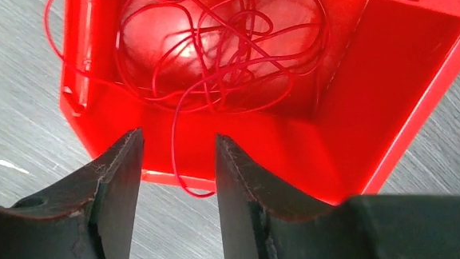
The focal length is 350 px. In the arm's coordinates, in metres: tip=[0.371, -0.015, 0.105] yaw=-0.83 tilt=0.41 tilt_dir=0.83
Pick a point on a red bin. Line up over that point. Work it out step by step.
Red bin: at (411, 22)
Spot straight below the gripper: (184, 64)
Error right in the picture ≈ 0.108 m
Error up in the picture ≈ 0.042 m
Picture right, in the arm's axes = (cos(yaw), sin(yaw)) = (cos(-0.83), sin(-0.83)) = (0.675, -0.738)
Picture up, in the arm's axes = (-sin(yaw), cos(yaw)) = (0.738, 0.675)
Move = error right × picture right + error up × picture up = 0.108 × (0.675, -0.738) + 0.042 × (0.738, 0.675) = (0.104, -0.051) m
Goal = tip + move = (0.371, -0.015) + (0.104, -0.051) = (0.475, -0.066) m
Length of the move = √(0.104² + (-0.051)²) = 0.116 m
Lined up before moving (within 0.02 m)? 0.116 ≥ 0.02, so no
